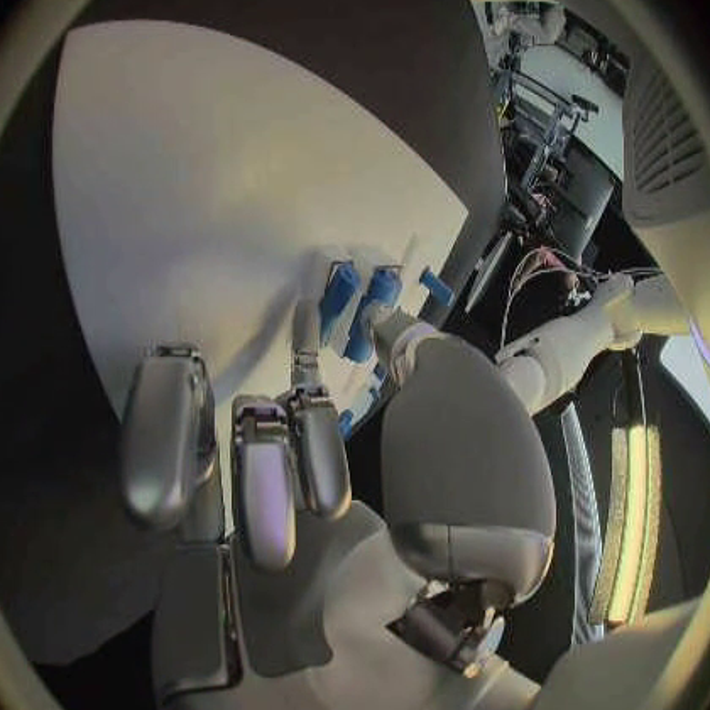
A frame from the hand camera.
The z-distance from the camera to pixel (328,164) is 0.093 metres.
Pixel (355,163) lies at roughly 0.104 metres from the camera.
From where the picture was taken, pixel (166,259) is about 0.061 metres away.
